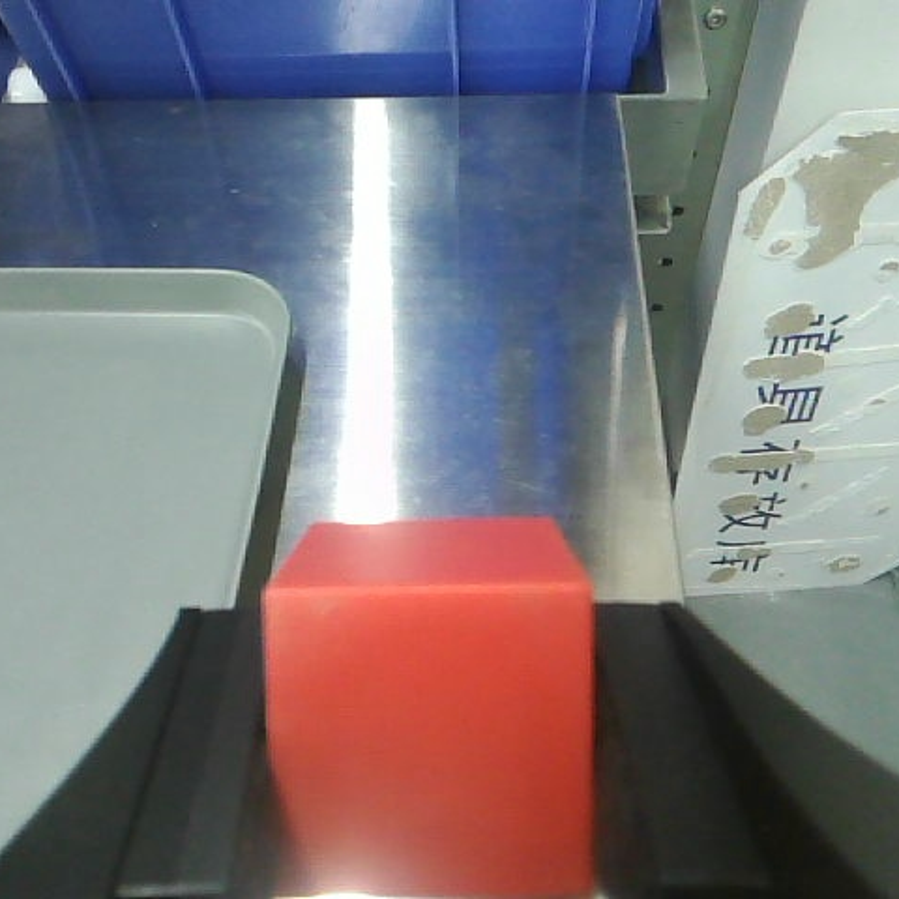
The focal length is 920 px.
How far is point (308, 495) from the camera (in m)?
0.324
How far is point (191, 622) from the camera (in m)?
0.109
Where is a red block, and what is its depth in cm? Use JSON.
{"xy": [431, 693], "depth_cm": 9.3}
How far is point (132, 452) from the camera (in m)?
0.334
